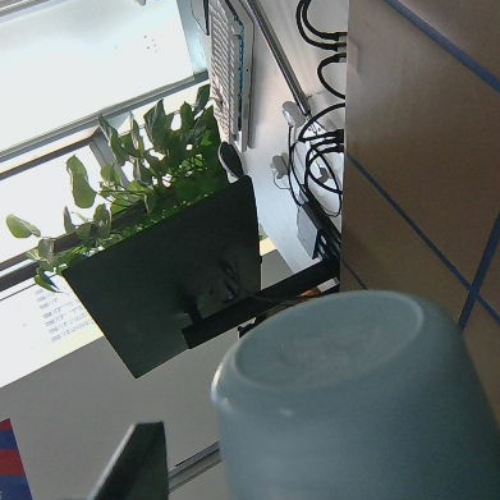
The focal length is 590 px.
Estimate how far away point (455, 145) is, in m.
0.523
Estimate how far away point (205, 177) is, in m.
2.898
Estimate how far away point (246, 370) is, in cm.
13.3
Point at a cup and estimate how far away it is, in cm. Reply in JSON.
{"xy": [361, 412], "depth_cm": 11.8}
